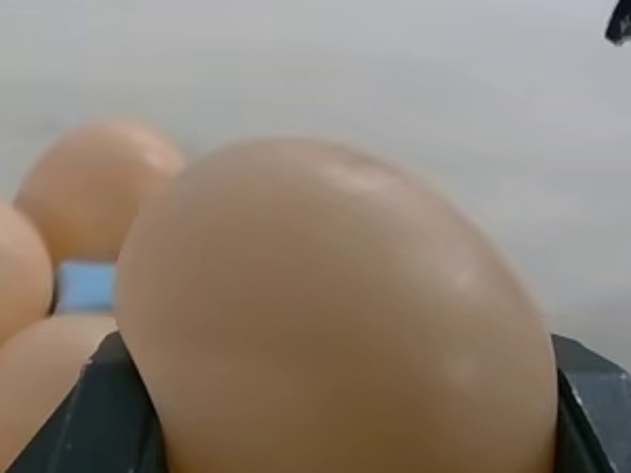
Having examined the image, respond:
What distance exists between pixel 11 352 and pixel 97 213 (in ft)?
0.183

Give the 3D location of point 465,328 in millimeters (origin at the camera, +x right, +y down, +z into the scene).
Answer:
(13, 8, 72)

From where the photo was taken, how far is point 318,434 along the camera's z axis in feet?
0.224

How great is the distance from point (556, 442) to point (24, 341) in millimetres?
99

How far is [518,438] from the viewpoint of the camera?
0.072 meters

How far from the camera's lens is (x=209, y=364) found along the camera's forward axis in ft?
0.234

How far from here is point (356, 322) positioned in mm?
70

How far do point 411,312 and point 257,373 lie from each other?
0.55 inches

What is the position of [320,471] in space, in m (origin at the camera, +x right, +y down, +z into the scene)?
(0.000, 0.020, 0.068)

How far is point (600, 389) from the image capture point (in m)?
0.078

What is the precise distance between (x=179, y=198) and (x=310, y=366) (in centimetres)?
2.2

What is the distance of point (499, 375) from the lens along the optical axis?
72 millimetres

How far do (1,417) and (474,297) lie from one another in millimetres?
92

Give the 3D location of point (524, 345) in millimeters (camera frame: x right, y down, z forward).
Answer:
(19, 10, 75)

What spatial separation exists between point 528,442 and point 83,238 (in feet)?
0.458

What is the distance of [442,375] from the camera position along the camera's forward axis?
2.73 inches

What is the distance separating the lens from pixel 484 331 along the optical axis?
7.3 centimetres

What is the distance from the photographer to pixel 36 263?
0.547 ft
